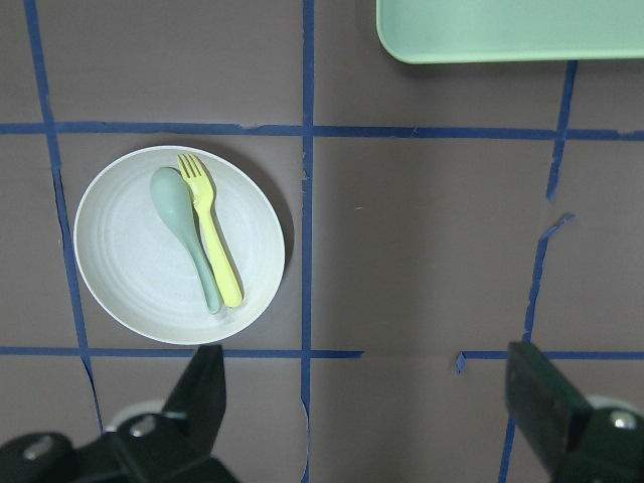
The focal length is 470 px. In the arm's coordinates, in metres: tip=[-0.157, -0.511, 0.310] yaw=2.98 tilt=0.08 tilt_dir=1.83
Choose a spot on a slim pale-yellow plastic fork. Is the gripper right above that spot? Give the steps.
Slim pale-yellow plastic fork: at (193, 171)
Where the gripper would land: (338, 190)
Offset right in the image: about -0.134 m
Offset up in the image: about 0.022 m
Image right, in the arm's axes = (cos(yaw), sin(yaw)) = (cos(2.98), sin(2.98)) = (-0.987, 0.161)
Image up, in the arm's axes = (-sin(yaw), cos(yaw)) = (-0.161, -0.987)
Move = offset right * image right + offset up * image up = -0.134 * (-0.987, 0.161) + 0.022 * (-0.161, -0.987) = (0.129, -0.043) m
New position = tip + move = (-0.157, -0.511) + (0.129, -0.043) = (-0.028, -0.554) m
Distance to move = sqrt(0.129^2 + (-0.043)^2) = 0.136 m
Lined up (within 0.02 m)? 0.136 >= 0.02, so no
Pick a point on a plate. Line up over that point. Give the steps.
Plate: at (137, 271)
Where the gripper would land: (338, 190)
Offset right in the image: about -0.202 m
Offset up in the image: about -0.078 m
Image right, in the arm's axes = (cos(yaw), sin(yaw)) = (cos(2.98), sin(2.98)) = (-0.987, 0.161)
Image up, in the arm's axes = (-sin(yaw), cos(yaw)) = (-0.161, -0.987)
Move = offset right * image right + offset up * image up = -0.202 * (-0.987, 0.161) + (-0.078) * (-0.161, -0.987) = (0.212, 0.044) m
New position = tip + move = (-0.157, -0.511) + (0.212, 0.044) = (0.055, -0.467) m
Distance to move = sqrt(0.212^2 + 0.044^2) = 0.217 m
Lined up before the move (within 0.02 m)? 0.217 >= 0.02, so no
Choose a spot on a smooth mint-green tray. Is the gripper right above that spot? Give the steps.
Smooth mint-green tray: at (419, 30)
Where the gripper would land: (338, 190)
Offset right in the image: about 0.073 m
Offset up in the image: about 0.142 m
Image right, in the arm's axes = (cos(yaw), sin(yaw)) = (cos(2.98), sin(2.98)) = (-0.987, 0.161)
Image up, in the arm's axes = (-sin(yaw), cos(yaw)) = (-0.161, -0.987)
Move = offset right * image right + offset up * image up = 0.073 * (-0.987, 0.161) + 0.142 * (-0.161, -0.987) = (-0.095, -0.128) m
New position = tip + move = (-0.157, -0.511) + (-0.095, -0.128) = (-0.252, -0.639) m
Distance to move = sqrt((-0.095)^2 + (-0.128)^2) = 0.159 m
Lined up (within 0.02 m)? 0.159 >= 0.02, so no
